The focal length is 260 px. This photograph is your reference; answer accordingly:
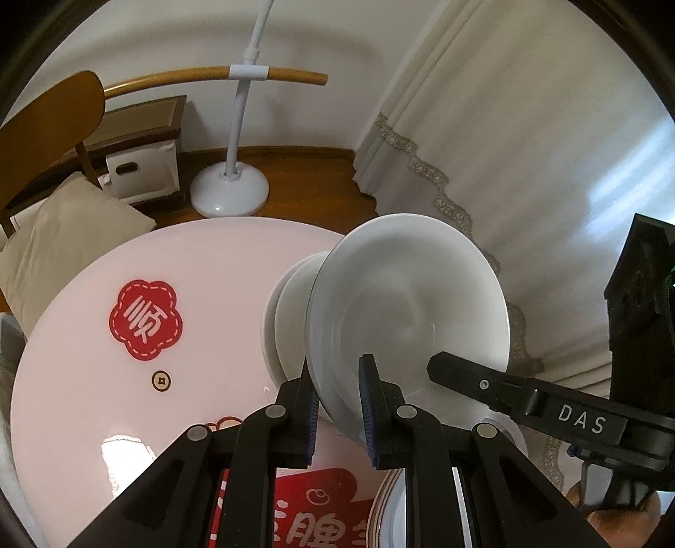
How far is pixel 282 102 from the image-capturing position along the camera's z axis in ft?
3.634

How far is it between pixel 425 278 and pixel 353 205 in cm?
135.3

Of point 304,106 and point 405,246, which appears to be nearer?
point 405,246

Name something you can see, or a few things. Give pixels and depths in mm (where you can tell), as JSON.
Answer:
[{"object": "pink round table", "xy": [126, 413]}, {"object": "white plate", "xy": [412, 295], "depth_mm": 165}]

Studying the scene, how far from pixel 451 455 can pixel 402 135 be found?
1.345 metres

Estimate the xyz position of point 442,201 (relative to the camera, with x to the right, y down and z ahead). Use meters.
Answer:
(0.455, -0.388, 1.025)

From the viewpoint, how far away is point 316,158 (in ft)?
4.953

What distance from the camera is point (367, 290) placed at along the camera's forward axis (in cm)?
15.6

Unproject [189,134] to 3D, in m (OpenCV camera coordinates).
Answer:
(-0.745, -0.810, 1.037)

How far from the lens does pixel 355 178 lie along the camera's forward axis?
1.477m

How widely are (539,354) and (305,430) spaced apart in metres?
0.981

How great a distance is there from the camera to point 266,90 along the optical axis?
100.8 centimetres

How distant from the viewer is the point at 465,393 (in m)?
0.133

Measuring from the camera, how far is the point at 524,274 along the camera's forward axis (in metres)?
0.750

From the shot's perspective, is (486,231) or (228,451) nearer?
(228,451)

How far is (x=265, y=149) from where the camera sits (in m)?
1.351

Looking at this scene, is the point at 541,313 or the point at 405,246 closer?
the point at 405,246

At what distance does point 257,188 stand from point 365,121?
782 millimetres
